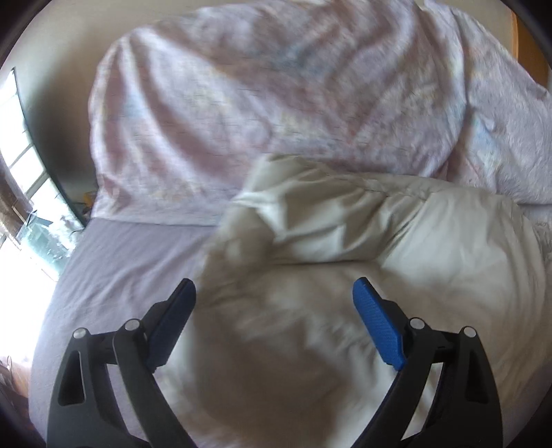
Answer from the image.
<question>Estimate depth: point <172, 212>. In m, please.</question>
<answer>The estimated depth of point <172, 212> from the camera is 0.259 m.</answer>
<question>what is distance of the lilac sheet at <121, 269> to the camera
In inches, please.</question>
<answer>In this image, the depth of the lilac sheet at <121, 269> is roughly 8.6 in.</answer>
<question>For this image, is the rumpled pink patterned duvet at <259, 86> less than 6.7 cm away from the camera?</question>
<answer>no</answer>
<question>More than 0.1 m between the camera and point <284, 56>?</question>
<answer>yes</answer>
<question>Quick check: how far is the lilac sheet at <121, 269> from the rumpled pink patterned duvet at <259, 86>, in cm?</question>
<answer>The Euclidean distance from the lilac sheet at <121, 269> to the rumpled pink patterned duvet at <259, 86> measures 26.5 cm.</answer>
